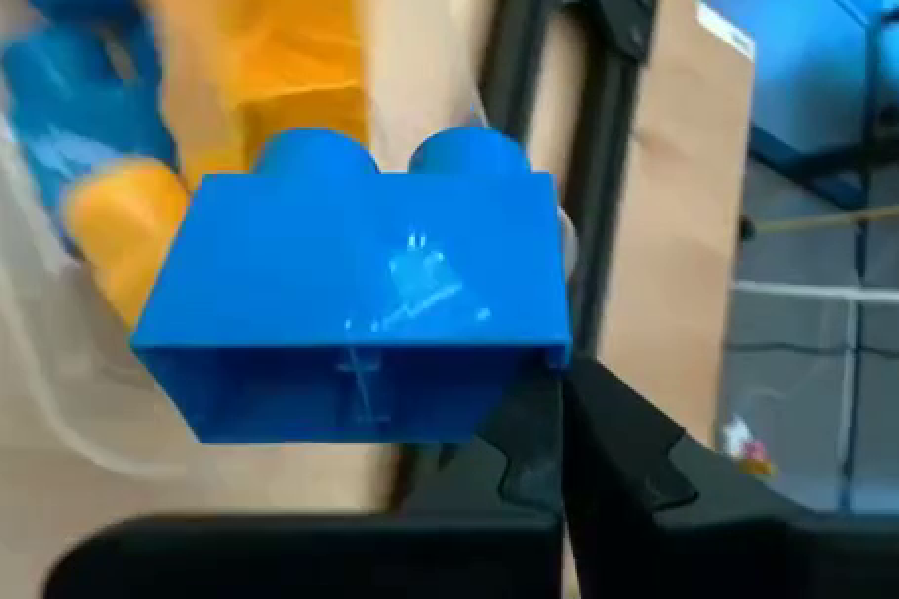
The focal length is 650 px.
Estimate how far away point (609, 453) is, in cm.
7.1
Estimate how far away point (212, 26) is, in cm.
14.3
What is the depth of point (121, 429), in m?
0.197
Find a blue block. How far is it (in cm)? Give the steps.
Location: (358, 297)
Edges: (147, 306), (566, 306)
Size in pixels = 566 - 147 = 419 px
Actual size ≈ 6.2 cm
Distance = focal length × actual size / size in pixels = 650 × 6.2 / 419 = 9.6 cm
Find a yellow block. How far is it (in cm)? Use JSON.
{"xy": [127, 204], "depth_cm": 14.2}
